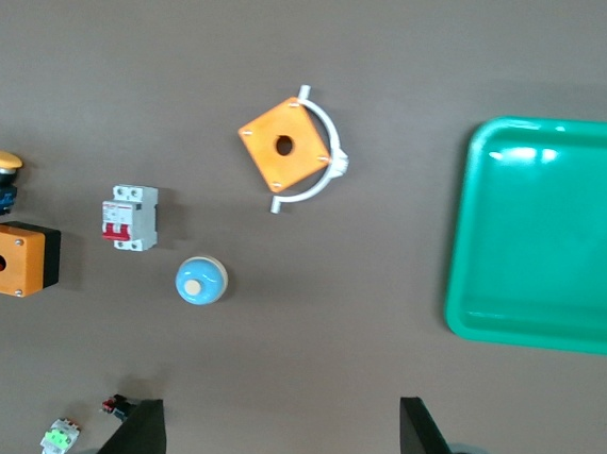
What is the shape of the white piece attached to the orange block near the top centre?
It is a curved arc, similar to a half ring.
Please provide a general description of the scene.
Several electrical components, including orange blocks, a circuit breaker and a blue round button, are spread out on a plain grey surface. A tray with rounded corners lies on the right side. Two dark gripper fingers are visible at the bottom edge.
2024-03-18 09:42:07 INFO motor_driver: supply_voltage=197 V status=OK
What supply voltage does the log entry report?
The log entry reports a supply voltage of 197 V.
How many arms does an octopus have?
Eight arms.
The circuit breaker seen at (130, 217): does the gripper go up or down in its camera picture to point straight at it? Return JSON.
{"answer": "up"}
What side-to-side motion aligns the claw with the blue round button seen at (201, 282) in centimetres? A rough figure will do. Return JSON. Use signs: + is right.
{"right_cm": -12}
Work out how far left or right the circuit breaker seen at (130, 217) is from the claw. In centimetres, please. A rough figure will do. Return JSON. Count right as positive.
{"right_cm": -19}
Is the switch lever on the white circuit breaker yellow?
No, it is red.
